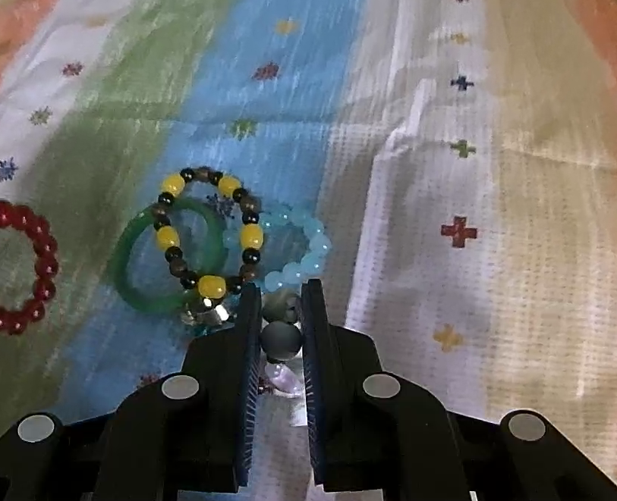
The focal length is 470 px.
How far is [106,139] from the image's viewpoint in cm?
31.1

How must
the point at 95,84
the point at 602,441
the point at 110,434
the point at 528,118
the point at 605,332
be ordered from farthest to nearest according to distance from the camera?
the point at 95,84 → the point at 528,118 → the point at 605,332 → the point at 602,441 → the point at 110,434

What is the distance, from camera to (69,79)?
0.347m

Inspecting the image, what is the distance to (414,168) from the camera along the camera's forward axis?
0.876ft

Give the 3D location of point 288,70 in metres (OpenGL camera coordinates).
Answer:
(-0.014, 0.130, -0.319)

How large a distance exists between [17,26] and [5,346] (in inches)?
14.77

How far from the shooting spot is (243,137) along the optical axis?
294 millimetres

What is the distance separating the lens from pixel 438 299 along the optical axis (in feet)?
0.765

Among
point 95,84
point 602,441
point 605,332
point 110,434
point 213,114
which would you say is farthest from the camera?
point 95,84

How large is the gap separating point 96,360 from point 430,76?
280mm

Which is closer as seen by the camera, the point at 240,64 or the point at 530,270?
the point at 530,270

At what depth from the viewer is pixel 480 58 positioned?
11.99 inches

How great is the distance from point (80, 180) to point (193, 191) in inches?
3.53

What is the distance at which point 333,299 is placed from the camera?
23.9cm

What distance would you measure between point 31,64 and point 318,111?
0.957 feet

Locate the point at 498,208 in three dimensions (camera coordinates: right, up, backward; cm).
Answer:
(10.8, 2.1, -24.9)

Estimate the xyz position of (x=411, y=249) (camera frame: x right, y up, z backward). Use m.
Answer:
(0.055, 0.000, -0.246)

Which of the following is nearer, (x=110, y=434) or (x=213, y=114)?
(x=110, y=434)

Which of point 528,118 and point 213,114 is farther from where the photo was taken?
point 213,114

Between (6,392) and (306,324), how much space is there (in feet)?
0.724

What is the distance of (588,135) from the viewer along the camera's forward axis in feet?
0.870

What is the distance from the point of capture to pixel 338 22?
0.339m

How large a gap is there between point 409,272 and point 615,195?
145 mm
